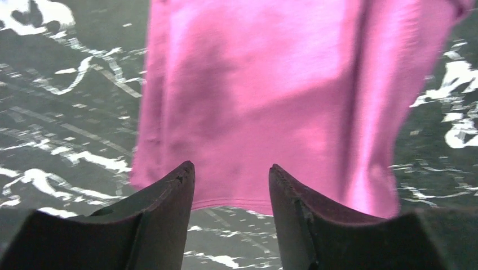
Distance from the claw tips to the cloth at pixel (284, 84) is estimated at 7 cm.
